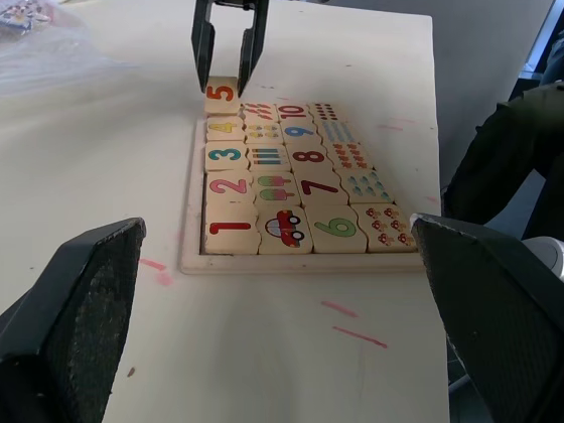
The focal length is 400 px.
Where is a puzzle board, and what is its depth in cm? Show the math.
Location: (289, 195)
Edge pixels: (189, 186), (394, 186)
Size in pixels = 394 - 189 = 205 px
Real size ≈ 12.9 cm
Depth = focal length · real size / size in pixels = 400 · 12.9 / 205 = 25.2 cm
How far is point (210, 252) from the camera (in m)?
0.196
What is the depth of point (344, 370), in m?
0.151
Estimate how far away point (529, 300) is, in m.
0.062
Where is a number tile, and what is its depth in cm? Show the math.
Location: (232, 233)
Edge pixels: (204, 229), (256, 229)
Size in pixels = 256 - 204 = 52 px
Real size ≈ 2.7 cm
Depth = focal length · real size / size in pixels = 400 · 2.7 / 52 = 20.8 cm
